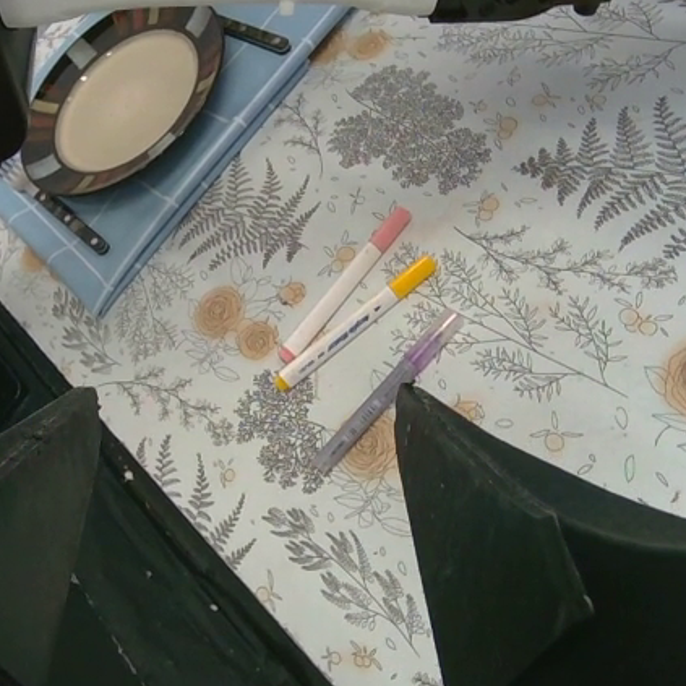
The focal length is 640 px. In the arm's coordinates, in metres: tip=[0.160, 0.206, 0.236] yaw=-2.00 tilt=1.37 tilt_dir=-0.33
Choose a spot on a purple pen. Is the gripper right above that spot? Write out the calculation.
Purple pen: at (445, 326)
Spot straight below the gripper: (450, 535)
Gap right in the picture ≈ 0.015 m
Gap up in the picture ≈ 0.111 m
Picture right, in the arm's axes = (cos(yaw), sin(yaw)) = (cos(-2.00), sin(-2.00)) = (-0.416, -0.909)
Picture up, in the arm's axes = (-sin(yaw), cos(yaw)) = (0.909, -0.416)
Move = gap right · picture right + gap up · picture up = 0.015 · (-0.416, -0.909) + 0.111 · (0.909, -0.416) = (0.095, -0.060) m
Goal = tip + move = (0.160, 0.206) + (0.095, -0.060) = (0.255, 0.146) m
Length of the move = √(0.095² + (-0.060)²) = 0.112 m
Lined up (within 0.02 m)? 0.112 ≥ 0.02, so no
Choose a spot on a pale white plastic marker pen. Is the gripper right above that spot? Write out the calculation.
Pale white plastic marker pen: at (394, 222)
Spot straight below the gripper: (450, 535)
Gap right in the picture ≈ -0.005 m
Gap up in the picture ≈ 0.189 m
Picture right, in the arm's axes = (cos(yaw), sin(yaw)) = (cos(-2.00), sin(-2.00)) = (-0.416, -0.909)
Picture up, in the arm's axes = (-sin(yaw), cos(yaw)) = (0.909, -0.416)
Move = gap right · picture right + gap up · picture up = -0.005 · (-0.416, -0.909) + 0.189 · (0.909, -0.416) = (0.174, -0.074) m
Goal = tip + move = (0.160, 0.206) + (0.174, -0.074) = (0.334, 0.132) m
Length of the move = √(0.174² + (-0.074)²) = 0.189 m
Lined up (within 0.02 m)? 0.189 ≥ 0.02, so no
